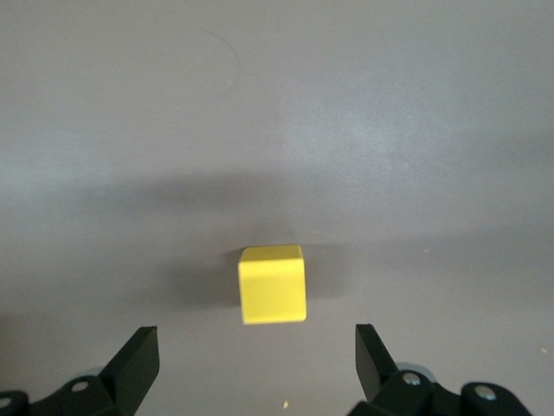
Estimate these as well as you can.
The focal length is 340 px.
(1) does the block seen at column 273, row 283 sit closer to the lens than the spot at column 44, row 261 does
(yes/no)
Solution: Yes.
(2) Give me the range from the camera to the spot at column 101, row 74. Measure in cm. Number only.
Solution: 28.3
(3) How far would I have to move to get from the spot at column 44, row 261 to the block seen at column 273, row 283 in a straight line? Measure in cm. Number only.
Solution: 21.8
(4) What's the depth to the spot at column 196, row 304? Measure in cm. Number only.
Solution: 30.8
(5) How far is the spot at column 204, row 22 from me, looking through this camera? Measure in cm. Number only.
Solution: 27.7
